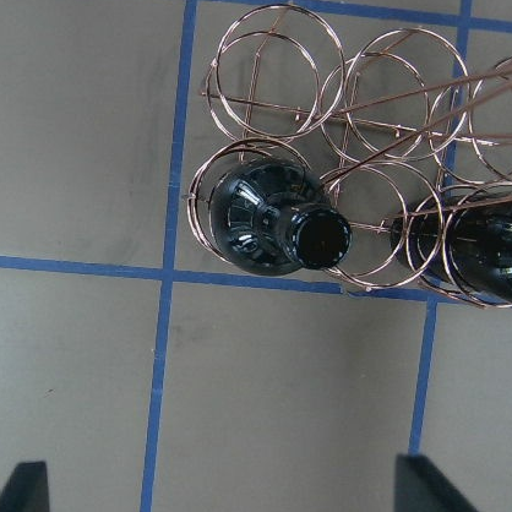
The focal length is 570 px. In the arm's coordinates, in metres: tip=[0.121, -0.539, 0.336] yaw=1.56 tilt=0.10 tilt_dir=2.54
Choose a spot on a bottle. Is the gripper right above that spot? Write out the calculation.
Bottle: pixel (506, 245)
Going straight down, the gripper lands at: (172, 321)
Offset right in the picture ≈ 0.191 m
Offset up in the picture ≈ 0.059 m
Picture right, in the arm's axes = (cos(yaw), sin(yaw)) = (cos(1.56), sin(1.56)) = (0.011, 1.000)
Picture up, in the arm's axes = (-sin(yaw), cos(yaw)) = (-1.000, 0.011)
Move = offset right × picture right + offset up × picture up = 0.191 × (0.011, 1.000) + 0.059 × (-1.000, 0.011) = (-0.057, 0.192) m
Goal = tip + move = (0.121, -0.539) + (-0.057, 0.192) = (0.064, -0.347) m
Length of the move = √((-0.057)² + 0.192²) = 0.200 m
Lined up (within 0.02 m)? 0.200 ≥ 0.02, so no
